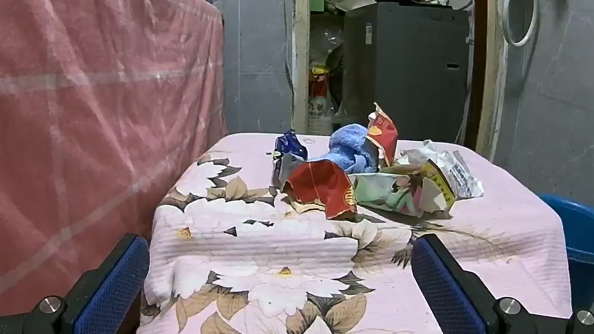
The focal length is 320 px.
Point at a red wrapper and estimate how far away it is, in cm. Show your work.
Location: (320, 194)
Endpoints: (292, 171), (355, 202)
Apparent size = √((355 - 292)² + (202 - 171)²) = 70 px
Real size ≈ 6.6 cm
Distance from the camera = focal length · real size / apparent size = 320 · 6.6 / 70 = 30.2 cm
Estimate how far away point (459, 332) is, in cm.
6.6
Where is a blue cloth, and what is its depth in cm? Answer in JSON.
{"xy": [349, 147], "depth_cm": 34.7}
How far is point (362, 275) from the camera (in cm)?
23.3
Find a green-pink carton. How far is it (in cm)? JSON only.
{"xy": [401, 194], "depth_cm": 26.8}
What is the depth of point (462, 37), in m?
1.258
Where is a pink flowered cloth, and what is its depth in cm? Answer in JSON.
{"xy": [276, 316], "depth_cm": 18.2}
